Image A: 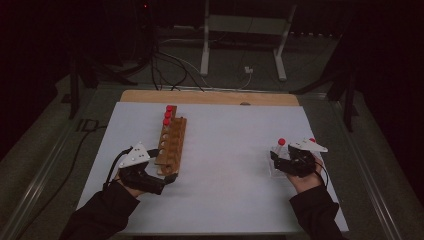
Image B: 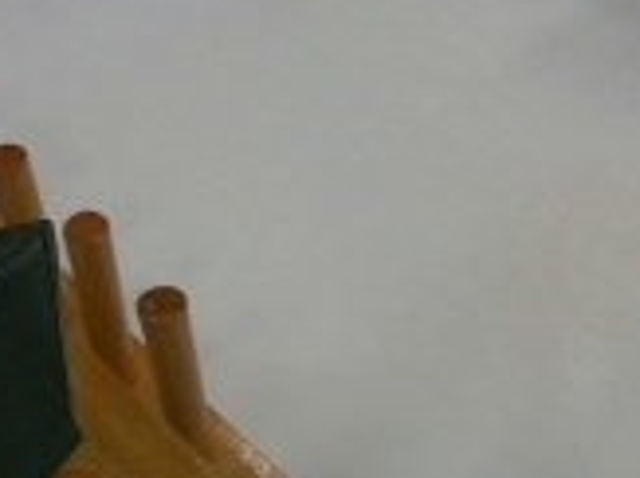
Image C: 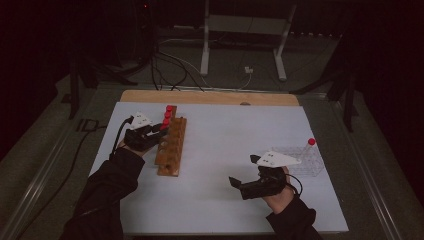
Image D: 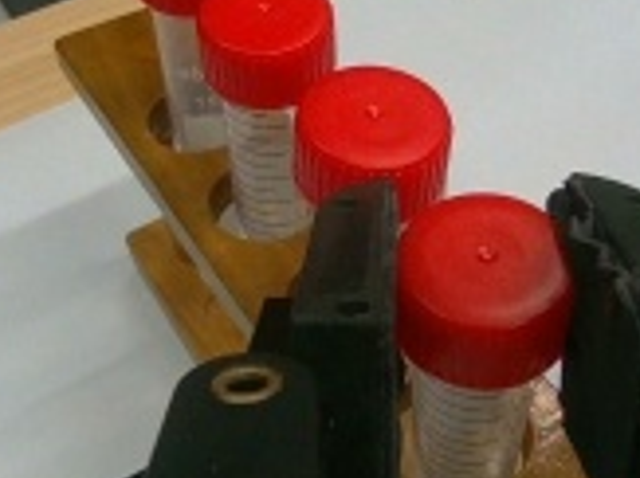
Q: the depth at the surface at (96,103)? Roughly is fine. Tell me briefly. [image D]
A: 19 cm or so.
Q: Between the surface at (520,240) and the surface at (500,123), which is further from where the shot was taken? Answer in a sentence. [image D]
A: The surface at (500,123) is farther.
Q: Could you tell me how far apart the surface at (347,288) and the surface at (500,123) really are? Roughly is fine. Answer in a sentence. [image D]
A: I get 24 cm.
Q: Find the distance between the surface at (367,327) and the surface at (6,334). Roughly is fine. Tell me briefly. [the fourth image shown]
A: Approximately 21 cm.
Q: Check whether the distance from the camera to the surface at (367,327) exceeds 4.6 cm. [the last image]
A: Yep.
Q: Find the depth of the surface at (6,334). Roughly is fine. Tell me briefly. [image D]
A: Somewhere near 26 cm.
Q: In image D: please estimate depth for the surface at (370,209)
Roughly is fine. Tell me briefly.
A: Approximately 9 cm.
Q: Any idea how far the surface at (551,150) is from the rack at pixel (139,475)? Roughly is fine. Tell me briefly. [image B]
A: 23 cm
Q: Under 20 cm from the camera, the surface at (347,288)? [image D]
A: Yep.
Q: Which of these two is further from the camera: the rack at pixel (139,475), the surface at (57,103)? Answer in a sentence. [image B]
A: My answer is the surface at (57,103).
